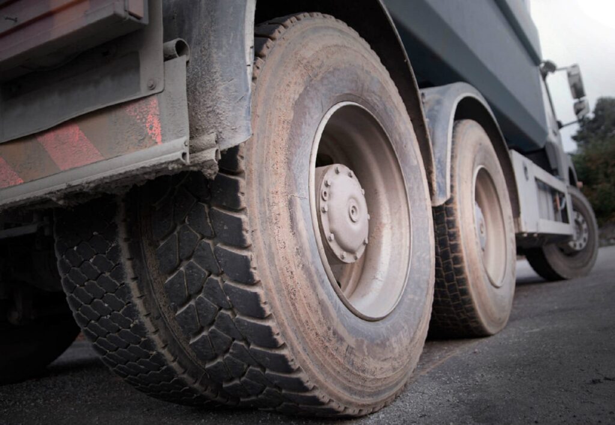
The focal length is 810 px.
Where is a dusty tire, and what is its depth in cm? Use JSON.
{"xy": [255, 253], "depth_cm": 196.4}
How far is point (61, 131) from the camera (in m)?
1.937
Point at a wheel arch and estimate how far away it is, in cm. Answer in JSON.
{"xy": [442, 134], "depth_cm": 309.5}
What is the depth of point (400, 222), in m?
2.666
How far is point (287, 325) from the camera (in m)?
1.997
